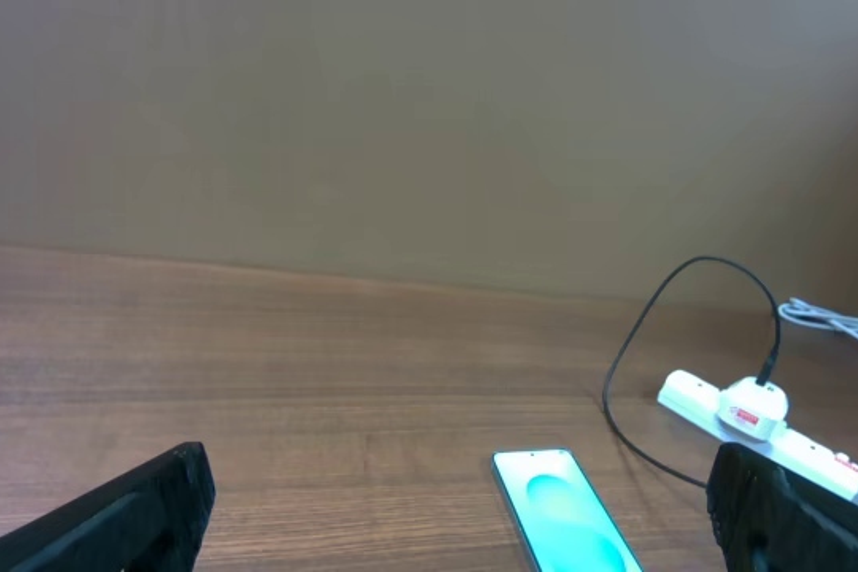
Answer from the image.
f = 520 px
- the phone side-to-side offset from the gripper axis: 70 mm to the right
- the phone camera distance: 338 mm
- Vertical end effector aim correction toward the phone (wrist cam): down
